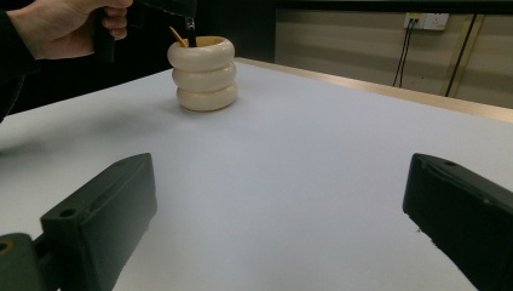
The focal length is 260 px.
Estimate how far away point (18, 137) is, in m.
0.390
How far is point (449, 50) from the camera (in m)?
1.207
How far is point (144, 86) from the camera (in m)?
0.546
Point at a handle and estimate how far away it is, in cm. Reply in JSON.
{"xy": [104, 39], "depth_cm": 34.1}
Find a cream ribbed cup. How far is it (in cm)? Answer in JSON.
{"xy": [203, 70], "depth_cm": 38.1}
